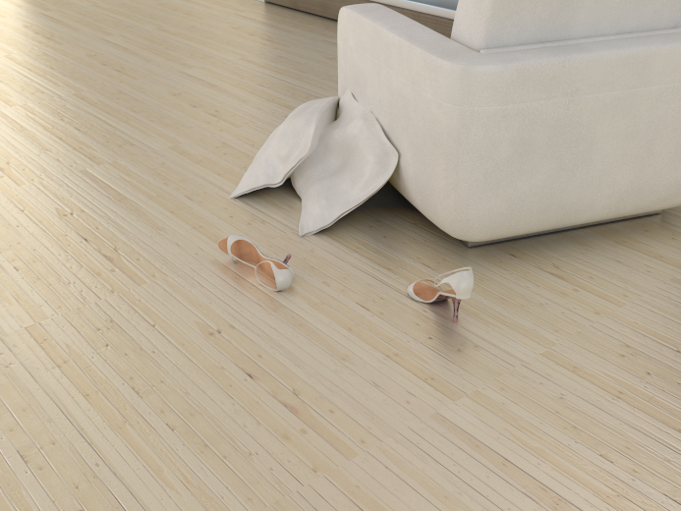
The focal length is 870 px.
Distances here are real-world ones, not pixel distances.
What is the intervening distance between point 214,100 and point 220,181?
0.92 meters

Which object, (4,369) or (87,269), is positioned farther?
(87,269)

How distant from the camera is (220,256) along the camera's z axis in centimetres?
252

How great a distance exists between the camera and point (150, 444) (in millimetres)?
1804

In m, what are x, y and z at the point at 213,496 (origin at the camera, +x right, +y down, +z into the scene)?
(-0.24, 0.46, 1.67)

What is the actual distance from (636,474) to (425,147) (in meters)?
1.06

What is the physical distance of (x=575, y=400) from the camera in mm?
1915

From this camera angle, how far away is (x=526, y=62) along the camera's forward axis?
7.24 ft

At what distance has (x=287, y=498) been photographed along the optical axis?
1.66 metres

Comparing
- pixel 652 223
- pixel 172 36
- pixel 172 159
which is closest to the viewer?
pixel 652 223

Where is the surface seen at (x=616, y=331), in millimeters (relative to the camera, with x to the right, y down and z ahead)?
(673, 185, 2149)

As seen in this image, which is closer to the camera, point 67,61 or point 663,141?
point 663,141

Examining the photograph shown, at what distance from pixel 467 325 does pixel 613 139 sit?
2.28ft

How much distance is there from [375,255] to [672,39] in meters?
1.01

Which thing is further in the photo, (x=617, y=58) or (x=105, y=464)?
(x=617, y=58)

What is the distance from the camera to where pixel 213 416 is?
6.18 feet

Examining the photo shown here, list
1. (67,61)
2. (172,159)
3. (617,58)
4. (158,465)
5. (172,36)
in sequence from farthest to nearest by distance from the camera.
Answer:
(172,36) → (67,61) → (172,159) → (617,58) → (158,465)

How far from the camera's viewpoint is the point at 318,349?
2.10m

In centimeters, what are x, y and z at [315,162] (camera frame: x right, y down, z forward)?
(-8, -30, 284)

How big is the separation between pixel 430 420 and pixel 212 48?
3.23 m

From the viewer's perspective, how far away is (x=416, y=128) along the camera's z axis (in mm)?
2447

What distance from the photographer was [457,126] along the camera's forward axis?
7.44 feet

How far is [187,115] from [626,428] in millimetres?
2389
